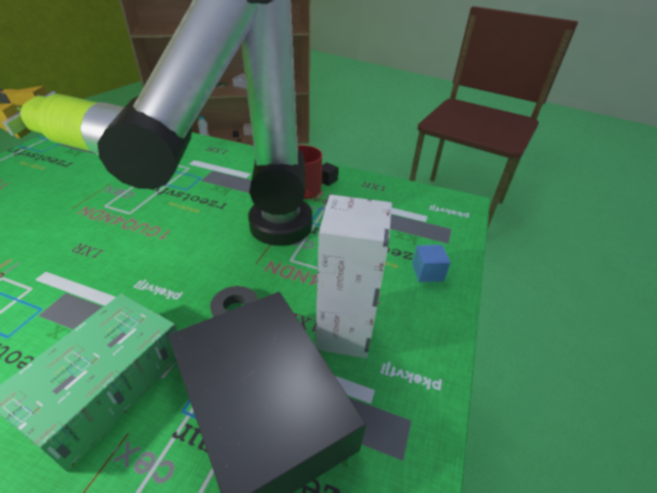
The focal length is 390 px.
From where the camera is, is the block at pixel (430, 263) the more distant one compared to the box at pixel (88, 379)?
Yes
From where the camera is, is point (311, 200) the more distant one compared to point (293, 153)?
Yes
From where the camera is, is point (651, 309) the more distant one compared to point (481, 109)?
No
